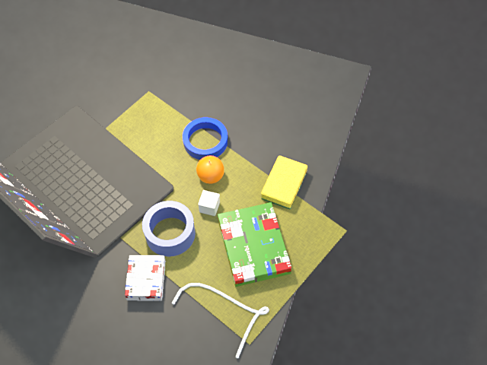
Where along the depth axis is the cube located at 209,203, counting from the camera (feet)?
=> 4.5
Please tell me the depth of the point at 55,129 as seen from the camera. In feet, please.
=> 4.9
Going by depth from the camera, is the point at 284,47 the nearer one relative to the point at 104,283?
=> No
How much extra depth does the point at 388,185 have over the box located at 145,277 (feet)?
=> 3.3
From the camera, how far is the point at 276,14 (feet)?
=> 8.9
